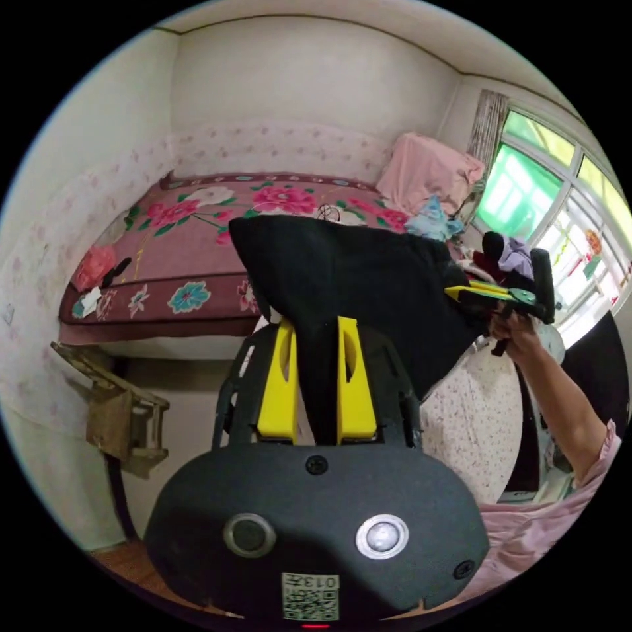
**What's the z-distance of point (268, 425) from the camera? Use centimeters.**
6.2 centimeters

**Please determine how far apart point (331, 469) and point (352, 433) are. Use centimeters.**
1.9 centimeters

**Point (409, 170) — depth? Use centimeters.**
125.3 centimeters

